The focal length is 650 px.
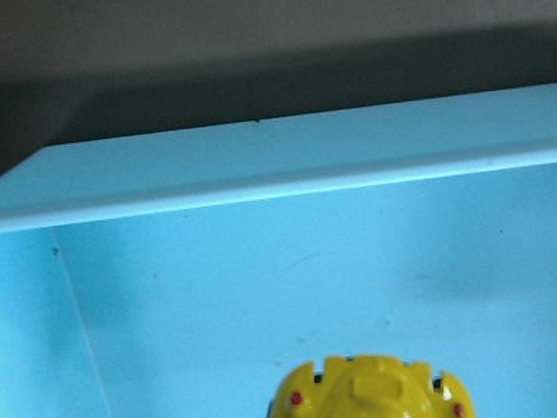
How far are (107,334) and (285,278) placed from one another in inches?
3.59

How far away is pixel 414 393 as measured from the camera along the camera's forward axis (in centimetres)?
13.6

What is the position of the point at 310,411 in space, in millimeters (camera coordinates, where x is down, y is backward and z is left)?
(43, -136, -7)

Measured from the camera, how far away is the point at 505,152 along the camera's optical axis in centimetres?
18.2

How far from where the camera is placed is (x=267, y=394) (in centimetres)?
33.6

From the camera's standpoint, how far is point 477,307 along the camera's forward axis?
321 millimetres

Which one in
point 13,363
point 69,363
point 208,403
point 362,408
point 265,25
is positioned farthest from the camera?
point 208,403

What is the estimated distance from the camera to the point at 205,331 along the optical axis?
12.55 inches

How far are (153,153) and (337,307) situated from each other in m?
0.128

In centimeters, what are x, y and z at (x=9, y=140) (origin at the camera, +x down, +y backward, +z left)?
(-2.8, -27.9, 11.3)

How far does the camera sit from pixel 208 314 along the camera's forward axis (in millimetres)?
315

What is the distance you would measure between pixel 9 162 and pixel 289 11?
0.441 feet

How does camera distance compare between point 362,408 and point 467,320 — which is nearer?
point 362,408

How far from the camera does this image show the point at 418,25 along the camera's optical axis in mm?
266

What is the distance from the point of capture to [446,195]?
29.6 centimetres

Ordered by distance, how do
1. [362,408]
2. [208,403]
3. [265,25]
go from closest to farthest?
[362,408], [265,25], [208,403]

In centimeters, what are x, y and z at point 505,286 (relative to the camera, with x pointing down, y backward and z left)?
(3.9, -31.7, -11.3)

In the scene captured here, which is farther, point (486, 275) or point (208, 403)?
point (208, 403)

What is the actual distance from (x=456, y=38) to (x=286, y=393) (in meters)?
0.183

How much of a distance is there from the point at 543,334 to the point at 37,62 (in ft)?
0.894

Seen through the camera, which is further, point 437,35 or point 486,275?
point 486,275

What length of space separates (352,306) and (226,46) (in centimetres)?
13.7

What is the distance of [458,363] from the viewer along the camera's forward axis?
334mm
